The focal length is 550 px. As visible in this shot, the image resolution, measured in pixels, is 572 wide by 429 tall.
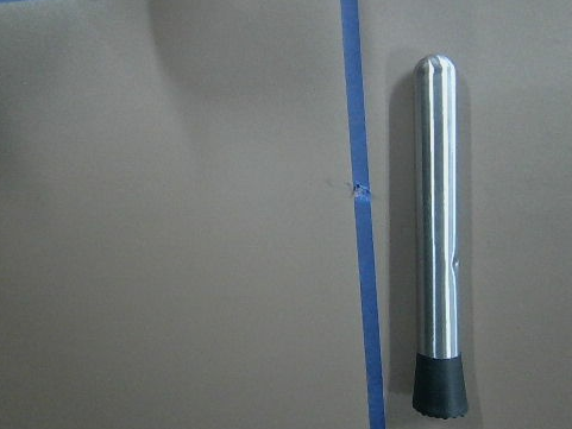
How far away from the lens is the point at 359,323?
34.4 centimetres

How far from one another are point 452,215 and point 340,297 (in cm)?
8.2

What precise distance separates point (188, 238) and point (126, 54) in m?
0.115

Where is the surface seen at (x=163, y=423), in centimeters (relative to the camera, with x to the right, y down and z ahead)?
(-7.8, 13.3, 34.7)

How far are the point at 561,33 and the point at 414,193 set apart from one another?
0.124 metres

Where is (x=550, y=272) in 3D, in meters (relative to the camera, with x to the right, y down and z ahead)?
(0.160, 0.035, 0.345)

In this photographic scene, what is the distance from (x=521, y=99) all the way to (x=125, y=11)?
0.237 meters

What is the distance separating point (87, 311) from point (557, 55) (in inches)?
12.60

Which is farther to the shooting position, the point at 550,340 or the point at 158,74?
the point at 550,340

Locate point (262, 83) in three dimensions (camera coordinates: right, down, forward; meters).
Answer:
(-0.014, -0.077, 0.325)

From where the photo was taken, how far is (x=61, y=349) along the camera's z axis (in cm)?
34.0

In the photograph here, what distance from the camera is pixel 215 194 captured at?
1.089ft

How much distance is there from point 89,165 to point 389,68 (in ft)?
0.613

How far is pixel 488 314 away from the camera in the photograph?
346mm

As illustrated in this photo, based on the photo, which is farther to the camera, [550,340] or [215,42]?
[550,340]

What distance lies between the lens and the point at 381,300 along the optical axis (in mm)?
343

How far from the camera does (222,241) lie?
335 mm

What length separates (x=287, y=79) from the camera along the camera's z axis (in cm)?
32.6

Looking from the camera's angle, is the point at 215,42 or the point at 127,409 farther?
the point at 127,409

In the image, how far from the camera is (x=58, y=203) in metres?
0.329

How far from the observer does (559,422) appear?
35.6 cm
